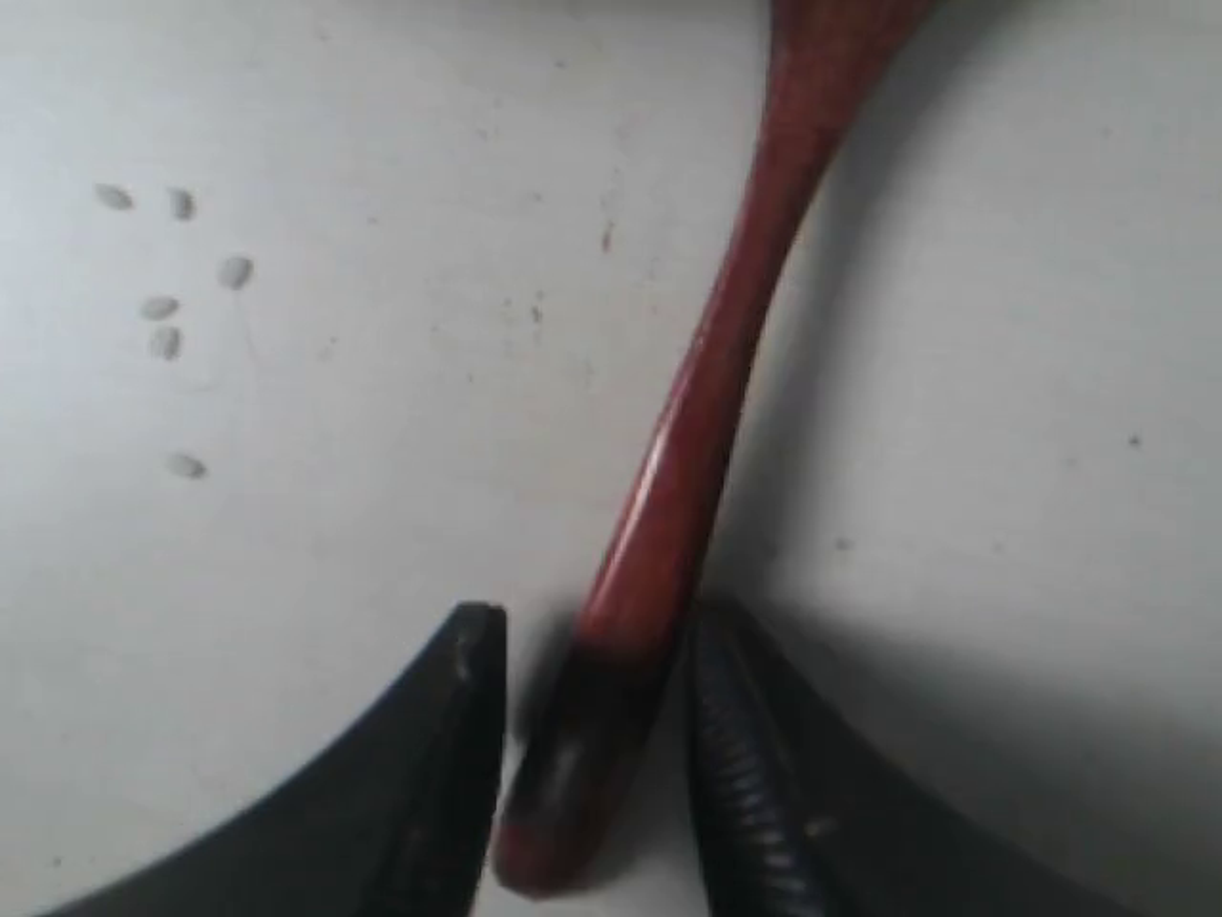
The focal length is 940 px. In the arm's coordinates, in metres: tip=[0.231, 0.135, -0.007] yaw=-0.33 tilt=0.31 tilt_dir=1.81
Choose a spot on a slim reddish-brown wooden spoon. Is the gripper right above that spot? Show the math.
Slim reddish-brown wooden spoon: at (833, 46)
Going straight down, the gripper lands at: (604, 669)
Offset right in the image ≈ 0.025 m
Offset up in the image ≈ 0.078 m
Image right, in the arm's axes = (cos(yaw), sin(yaw)) = (cos(-0.33), sin(-0.33)) = (0.946, -0.324)
Image up, in the arm's axes = (-sin(yaw), cos(yaw)) = (0.324, 0.946)
Move = offset right * image right + offset up * image up = 0.025 * (0.946, -0.324) + 0.078 * (0.324, 0.946) = (0.049, 0.066) m
New position = tip + move = (0.231, 0.135) + (0.049, 0.066) = (0.280, 0.201) m
Distance to move = sqrt(0.049^2 + 0.066^2) = 0.082 m
Lined up (within 0.02 m)? 0.082 >= 0.02, so no
